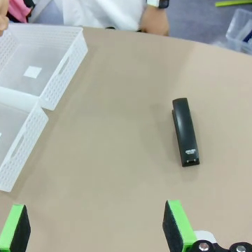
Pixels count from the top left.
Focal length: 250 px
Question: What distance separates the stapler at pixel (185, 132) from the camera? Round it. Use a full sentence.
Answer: The scene depth at the stapler at pixel (185, 132) is 17 inches.

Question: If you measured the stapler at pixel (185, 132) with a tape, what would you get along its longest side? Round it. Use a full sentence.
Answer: Judging from the image, the stapler at pixel (185, 132) is about 5 inches long.

